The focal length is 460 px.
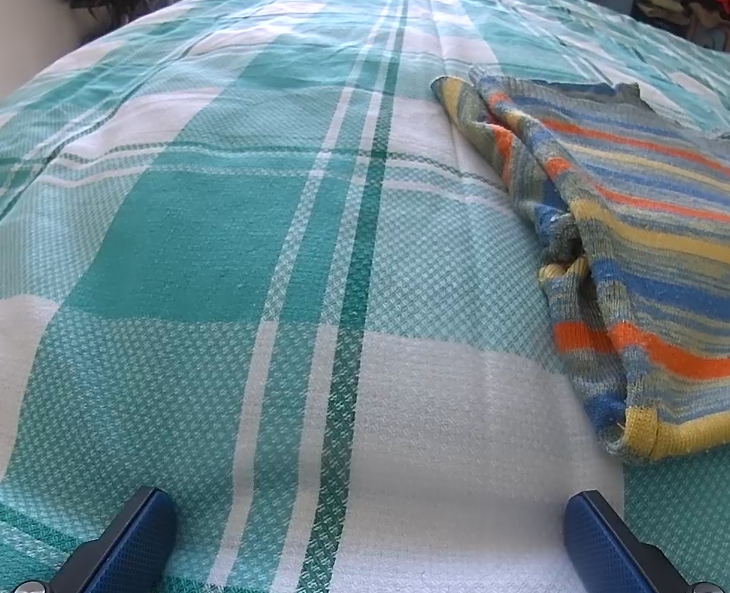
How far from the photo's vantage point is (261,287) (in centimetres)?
12.9

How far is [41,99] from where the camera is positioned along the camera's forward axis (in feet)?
0.90

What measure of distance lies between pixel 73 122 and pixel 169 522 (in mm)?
262

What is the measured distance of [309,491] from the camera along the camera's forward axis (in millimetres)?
89

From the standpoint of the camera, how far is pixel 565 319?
124 millimetres

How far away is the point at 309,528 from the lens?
0.09 m

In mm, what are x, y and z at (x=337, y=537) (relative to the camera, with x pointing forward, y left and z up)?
(85, 6, -49)

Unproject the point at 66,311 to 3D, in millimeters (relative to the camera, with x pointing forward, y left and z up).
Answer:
(120, 91, -1)

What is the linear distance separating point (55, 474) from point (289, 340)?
2.66 inches

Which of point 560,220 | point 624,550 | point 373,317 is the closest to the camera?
point 624,550

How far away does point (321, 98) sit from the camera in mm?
237

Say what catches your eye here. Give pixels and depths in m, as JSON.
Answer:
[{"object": "bed", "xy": [225, 242], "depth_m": 0.144}, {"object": "striped sweater", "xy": [727, 264], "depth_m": 0.143}]

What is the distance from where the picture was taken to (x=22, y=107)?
0.27m

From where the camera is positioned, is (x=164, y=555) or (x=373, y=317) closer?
(x=164, y=555)

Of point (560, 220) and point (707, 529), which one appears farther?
point (560, 220)

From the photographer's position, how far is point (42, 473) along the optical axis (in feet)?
0.27

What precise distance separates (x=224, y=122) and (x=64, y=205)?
0.09m

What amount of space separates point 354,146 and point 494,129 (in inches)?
2.53
